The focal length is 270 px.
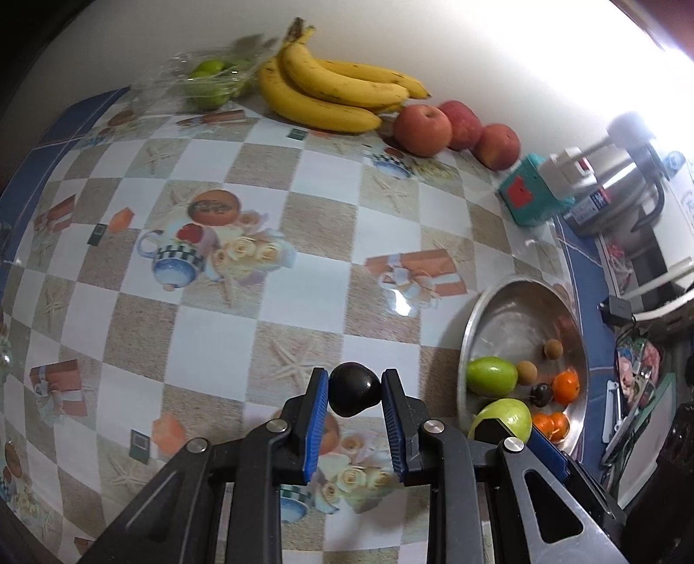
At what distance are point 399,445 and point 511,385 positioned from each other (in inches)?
7.17

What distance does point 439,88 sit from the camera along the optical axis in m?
0.295

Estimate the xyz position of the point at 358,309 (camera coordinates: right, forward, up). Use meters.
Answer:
(0.005, 0.215, -0.003)

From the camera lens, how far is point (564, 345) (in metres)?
0.261

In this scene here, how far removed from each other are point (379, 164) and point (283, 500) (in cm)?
33.5

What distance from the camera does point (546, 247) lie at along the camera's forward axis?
32.2 cm

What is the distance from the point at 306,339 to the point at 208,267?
0.327ft

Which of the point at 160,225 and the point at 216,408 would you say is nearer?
the point at 216,408

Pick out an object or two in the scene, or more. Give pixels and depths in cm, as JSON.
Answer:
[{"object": "worktop", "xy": [303, 226], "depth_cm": 22.4}, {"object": "bowl", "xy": [477, 313], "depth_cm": 20.6}, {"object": "small dark plum", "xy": [354, 389], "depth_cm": 11.5}]

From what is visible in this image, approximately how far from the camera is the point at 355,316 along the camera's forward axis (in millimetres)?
213

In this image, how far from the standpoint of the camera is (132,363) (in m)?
0.153

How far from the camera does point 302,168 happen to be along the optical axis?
0.787ft

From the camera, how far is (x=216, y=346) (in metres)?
0.178

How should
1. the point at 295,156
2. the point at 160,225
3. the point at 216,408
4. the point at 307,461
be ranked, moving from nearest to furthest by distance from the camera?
1. the point at 307,461
2. the point at 216,408
3. the point at 160,225
4. the point at 295,156

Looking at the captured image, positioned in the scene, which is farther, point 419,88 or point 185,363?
point 419,88

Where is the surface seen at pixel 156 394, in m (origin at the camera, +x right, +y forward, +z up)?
(-0.147, 0.153, -0.067)

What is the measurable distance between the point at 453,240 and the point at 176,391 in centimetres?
29.1

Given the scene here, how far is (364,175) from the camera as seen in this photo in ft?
0.845
